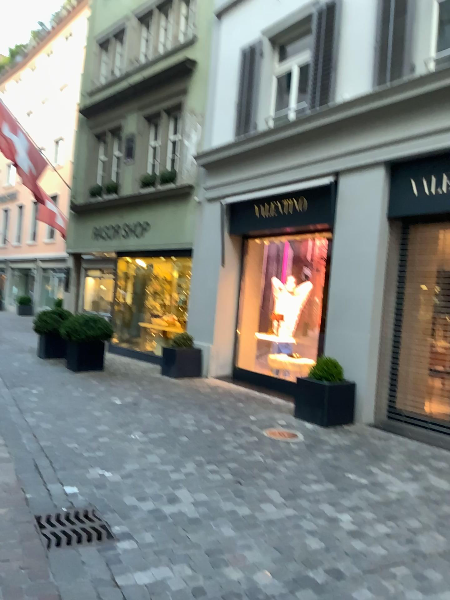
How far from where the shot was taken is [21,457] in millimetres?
3945

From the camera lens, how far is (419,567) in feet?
8.63

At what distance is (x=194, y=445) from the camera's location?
4.45 m

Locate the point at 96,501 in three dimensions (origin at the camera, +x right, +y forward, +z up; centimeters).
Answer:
(-82, 319, -133)

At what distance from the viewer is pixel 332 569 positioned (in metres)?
2.54

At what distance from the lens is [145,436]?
464cm

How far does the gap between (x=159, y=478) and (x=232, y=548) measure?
1.09 m

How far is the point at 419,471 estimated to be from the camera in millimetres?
4105

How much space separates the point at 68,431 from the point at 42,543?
2.12 meters

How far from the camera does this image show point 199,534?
283cm

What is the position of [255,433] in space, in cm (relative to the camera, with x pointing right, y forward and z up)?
(31, 492, -138)

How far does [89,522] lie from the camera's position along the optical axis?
9.50ft

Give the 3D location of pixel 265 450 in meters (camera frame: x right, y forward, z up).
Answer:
(0.36, 4.45, -1.39)

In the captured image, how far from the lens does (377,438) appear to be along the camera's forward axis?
495 centimetres
